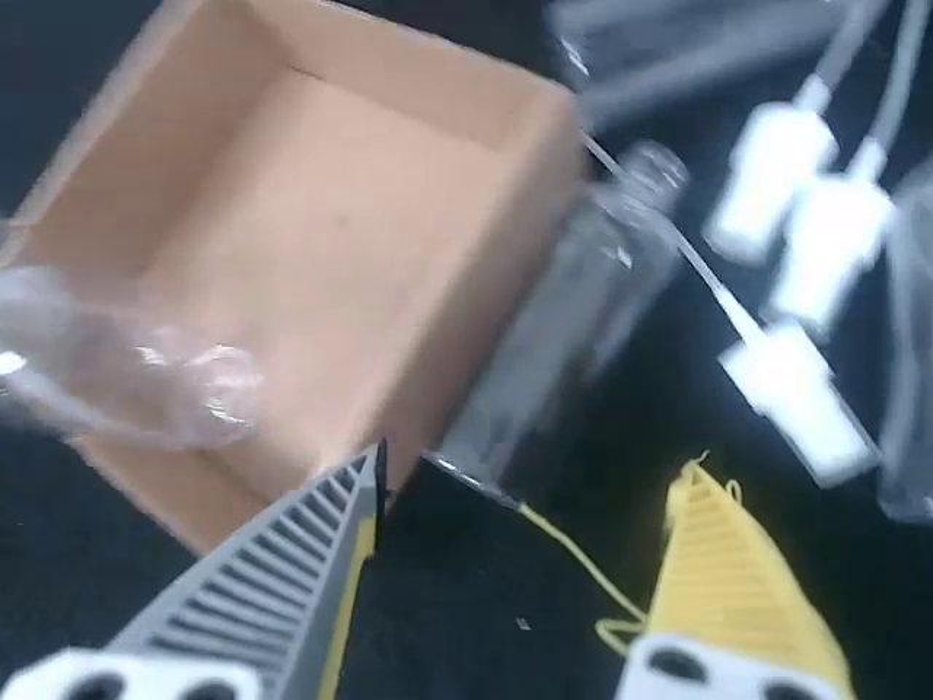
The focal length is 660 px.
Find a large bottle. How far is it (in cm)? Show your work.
Position in the image: (614, 258)
Edge pixels: (486, 482), (673, 153)
Apparent size = sqrt((673 - 486)^2 + (482 - 153)^2) = 378 px
Physical size ≈ 12.4 cm
Distance = focal length * physical size / apparent size = 660 * 12.4 / 378 = 21.7 cm
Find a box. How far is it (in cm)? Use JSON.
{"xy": [336, 185], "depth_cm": 26.2}
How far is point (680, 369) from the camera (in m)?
0.20
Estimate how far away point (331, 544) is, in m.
0.10
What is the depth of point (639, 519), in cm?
19.6
